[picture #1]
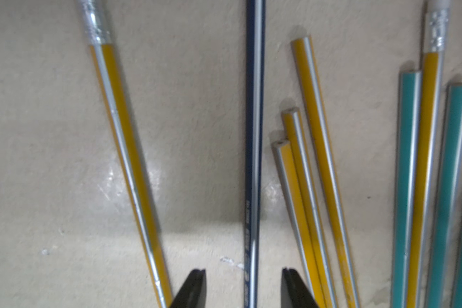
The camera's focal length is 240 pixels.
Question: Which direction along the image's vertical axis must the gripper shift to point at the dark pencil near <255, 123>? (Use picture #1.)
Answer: Up.

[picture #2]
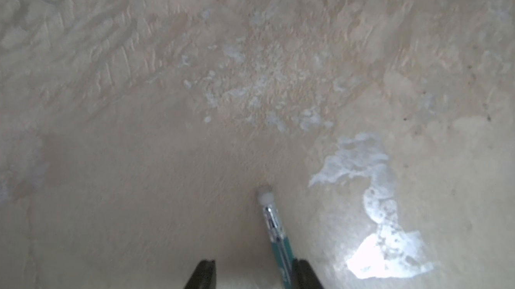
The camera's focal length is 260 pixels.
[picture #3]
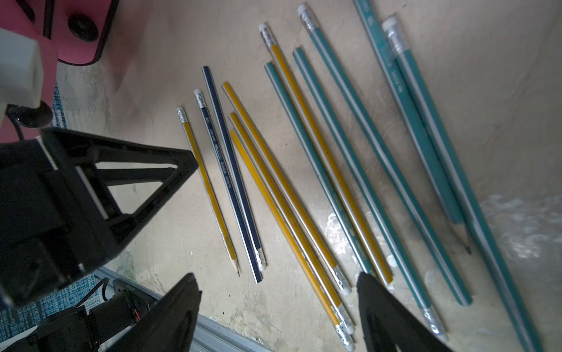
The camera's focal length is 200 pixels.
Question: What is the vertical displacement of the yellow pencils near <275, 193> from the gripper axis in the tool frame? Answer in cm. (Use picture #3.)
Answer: Up 0.2 cm.

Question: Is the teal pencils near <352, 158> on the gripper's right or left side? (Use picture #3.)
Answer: Right.

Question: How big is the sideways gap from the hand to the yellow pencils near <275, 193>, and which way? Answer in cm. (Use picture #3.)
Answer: Left 0.3 cm.

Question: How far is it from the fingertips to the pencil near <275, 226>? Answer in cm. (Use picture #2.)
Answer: 1.7 cm.

